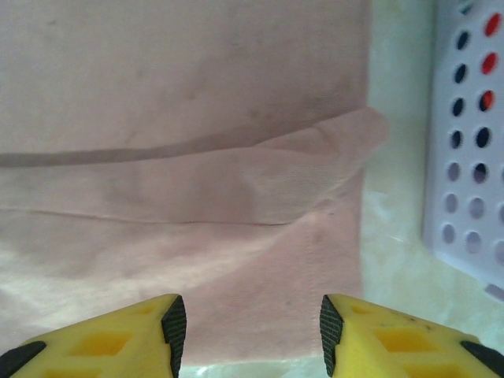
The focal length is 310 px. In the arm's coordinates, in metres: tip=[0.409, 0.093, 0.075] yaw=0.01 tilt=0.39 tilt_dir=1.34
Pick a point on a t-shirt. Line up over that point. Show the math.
T-shirt: at (197, 94)
Where the gripper would land: (240, 253)
Error right in the picture ≈ -0.020 m
Error up in the picture ≈ 0.078 m
Picture right, in the arm's axes = (cos(yaw), sin(yaw)) = (cos(0.01), sin(0.01)) = (1.000, 0.010)
Picture up, in the arm's axes = (-sin(yaw), cos(yaw)) = (-0.010, 1.000)
Move = error right × picture right + error up × picture up = -0.020 × (1.000, 0.010) + 0.078 × (-0.010, 1.000) = (-0.021, 0.078) m
New position = tip + move = (0.409, 0.093) + (-0.021, 0.078) = (0.388, 0.171) m
Distance to move = √((-0.021)² + 0.078²) = 0.081 m
Lined up to begin with (within 0.02 m)? 0.081 ≥ 0.02, so no
